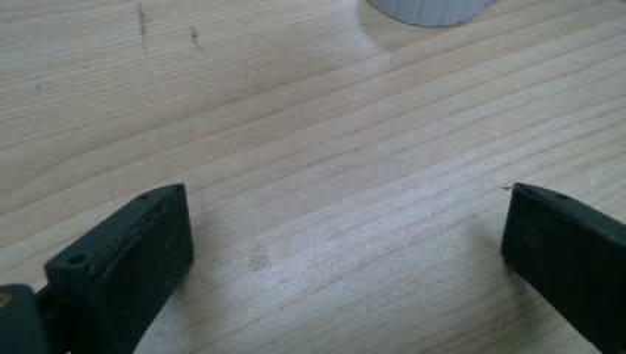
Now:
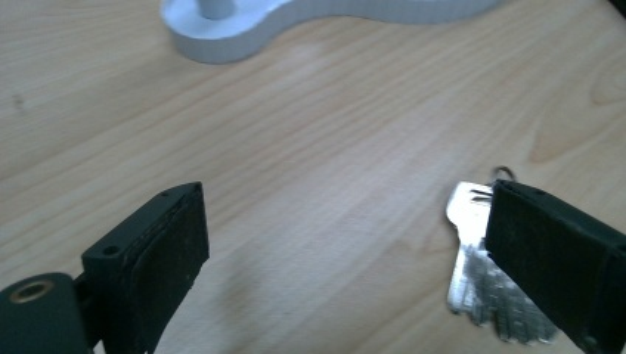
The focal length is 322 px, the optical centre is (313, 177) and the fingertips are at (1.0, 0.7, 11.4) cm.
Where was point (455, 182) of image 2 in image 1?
out of view
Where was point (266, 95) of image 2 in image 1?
[483, 72]
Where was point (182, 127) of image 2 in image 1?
[383, 95]
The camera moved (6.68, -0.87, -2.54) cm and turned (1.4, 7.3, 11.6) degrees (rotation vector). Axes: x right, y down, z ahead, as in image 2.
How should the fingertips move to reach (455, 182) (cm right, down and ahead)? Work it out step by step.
Same point in image 1: out of view, so can't triangulate
Depth by eye ≈ 14.0 cm
Right of the camera = (x - centre x) × depth / focal length = (455 - 313) × 14.0 / 322 = 6.2 cm
Down from the camera = (y - centre y) × depth / focal length = (182 - 177) × 14.0 / 322 = 0.2 cm
Offset = (right, down, depth) - fingertips = (6.2, 0.2, 14.0) - (1.0, 0.7, 11.4) = (5.2, -0.5, 2.6) cm
If I closed now, would that point be between the fingertips? no
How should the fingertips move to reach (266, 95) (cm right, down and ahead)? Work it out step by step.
Same point in image 1: (483, 72)
Lens distortion: small
With the camera's turn undone = (483, 72) rotated by (-1.4, -7.3, -11.6) degrees = (411, 60)
Disparity in x = 411 - 266 = 145 px
Pixels from centre = 411 - 313 = 98 px
Depth = (focal length × move right - pixels from centre × move ahead) / disparity = (322 × 6.68 - 98 × (-2.54)) / 145 = (2150.96 - (-248.92)) / 145 = 2399.88 / 145 = 16.6 cm
Right of the camera = (x - centre x) × depth / focal length = (266 - 313) × 16.6 / 322 = -2.4 cm
Down from the camera = (y - centre y) × depth / focal length = (95 - 177) × 16.6 / 322 = -4.2 cm
Offset = (right, down, depth) - fingertips = (-2.4, -4.2, 16.6) - (1.0, 0.7, 11.4) = (-3.4, -4.9, 5.2) cm
If I closed now, would that point be between the fingertips? no
